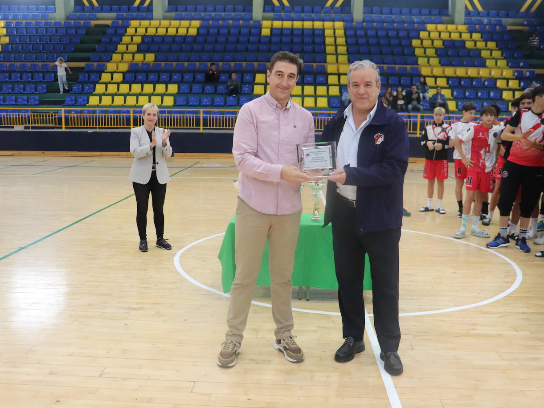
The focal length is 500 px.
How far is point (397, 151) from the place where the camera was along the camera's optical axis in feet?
9.05

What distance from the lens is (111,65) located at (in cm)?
1949

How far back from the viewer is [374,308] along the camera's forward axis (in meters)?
3.03

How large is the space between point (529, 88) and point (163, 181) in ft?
15.8

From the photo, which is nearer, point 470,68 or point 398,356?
point 398,356

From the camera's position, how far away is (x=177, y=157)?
50.2 ft

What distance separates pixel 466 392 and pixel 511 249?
3585mm

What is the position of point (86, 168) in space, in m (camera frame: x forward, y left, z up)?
(12.75, 4.73, 0.91)

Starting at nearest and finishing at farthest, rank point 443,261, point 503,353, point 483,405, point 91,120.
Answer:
point 483,405, point 503,353, point 443,261, point 91,120

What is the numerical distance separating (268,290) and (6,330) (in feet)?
6.59

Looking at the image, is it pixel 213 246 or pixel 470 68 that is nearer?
pixel 213 246

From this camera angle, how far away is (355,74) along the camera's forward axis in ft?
9.03

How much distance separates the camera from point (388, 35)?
2109 centimetres

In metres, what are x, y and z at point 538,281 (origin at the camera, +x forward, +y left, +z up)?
(4.65, -2.50, -0.72)

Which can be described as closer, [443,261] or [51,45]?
[443,261]

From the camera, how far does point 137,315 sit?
147 inches

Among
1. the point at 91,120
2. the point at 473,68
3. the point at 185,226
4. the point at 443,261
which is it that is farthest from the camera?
the point at 473,68

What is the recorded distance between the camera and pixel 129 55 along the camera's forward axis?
788 inches

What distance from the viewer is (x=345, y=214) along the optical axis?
9.67 feet

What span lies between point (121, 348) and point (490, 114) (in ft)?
16.7

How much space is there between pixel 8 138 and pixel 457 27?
1833 centimetres

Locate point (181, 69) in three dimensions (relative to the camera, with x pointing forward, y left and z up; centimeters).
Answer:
(1927, 350, 520)

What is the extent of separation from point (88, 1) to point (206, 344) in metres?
26.1
